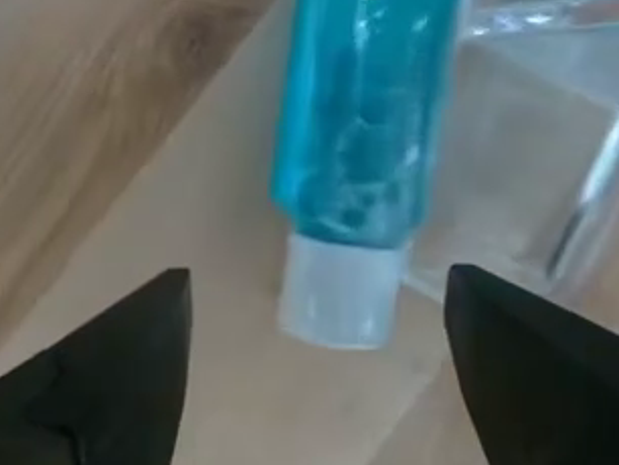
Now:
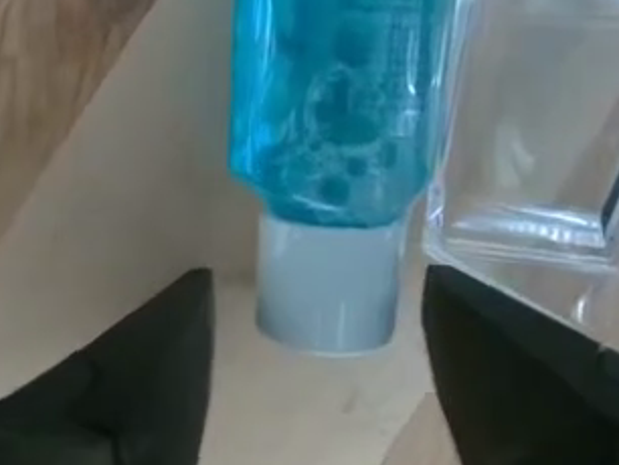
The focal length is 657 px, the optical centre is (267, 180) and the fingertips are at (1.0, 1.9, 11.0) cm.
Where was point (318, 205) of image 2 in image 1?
[338, 226]
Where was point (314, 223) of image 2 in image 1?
[332, 240]
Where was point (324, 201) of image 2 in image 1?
[344, 223]
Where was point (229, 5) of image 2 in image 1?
[280, 72]
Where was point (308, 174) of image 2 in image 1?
[333, 202]
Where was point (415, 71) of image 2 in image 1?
[418, 132]
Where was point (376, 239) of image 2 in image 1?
[379, 258]
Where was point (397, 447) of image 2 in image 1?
[384, 449]
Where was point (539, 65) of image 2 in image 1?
[502, 138]
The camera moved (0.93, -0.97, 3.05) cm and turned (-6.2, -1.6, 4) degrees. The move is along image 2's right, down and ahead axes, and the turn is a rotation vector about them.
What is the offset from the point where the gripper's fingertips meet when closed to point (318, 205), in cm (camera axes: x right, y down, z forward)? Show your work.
Match in image 1: (338, 226)
Lens distortion: small
Corrected for the turn = (338, 226) rotated by (6.2, 1.6, -4) degrees = (357, 149)
Disparity in y = 149 - 205 = -56 px
Pixels from centre = 149 - 180 = -31 px
Depth = (focal length × move down - pixels from centre × move ahead) / disparity = (657 × (-0.97) - (-31) × 3.05) / (-56) = (-637.29 - (-94.55)) / (-56) = -542.74 / (-56) = 9.7 cm
Right of the camera = (x - centre x) × depth / focal length = (318 - 267) × 9.7 / 657 = 0.8 cm
Down from the camera = (y - centre y) × depth / focal length = (205 - 180) × 9.7 / 657 = 0.4 cm
From the fingertips = (right, down, depth) - fingertips = (0.8, 0.4, 9.7) - (1.0, 1.9, 11.0) = (-0.2, -1.5, -1.3) cm
Between the fingers? no
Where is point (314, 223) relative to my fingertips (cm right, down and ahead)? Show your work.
Match in image 1: (332, 240)
Lens distortion: small
Corrected for the turn = (332, 240) rotated by (6.2, 1.6, -4) degrees = (352, 164)
Disparity in y = 164 - 223 = -59 px
Pixels from centre = 164 - 180 = -16 px
Depth = (focal length × move down - pixels from centre × move ahead) / disparity = (657 × (-0.97) - (-16) × 3.05) / (-59) = (-637.29 - (-48.8)) / (-59) = -588.49 / (-59) = 10.0 cm
Right of the camera = (x - centre x) × depth / focal length = (314 - 267) × 10.0 / 657 = 0.7 cm
Down from the camera = (y - centre y) × depth / focal length = (223 - 180) × 10.0 / 657 = 0.7 cm
From the fingertips = (right, down, depth) - fingertips = (0.7, 0.7, 10.0) - (1.0, 1.9, 11.0) = (-0.3, -1.2, -1.0) cm
Between the fingers? maybe
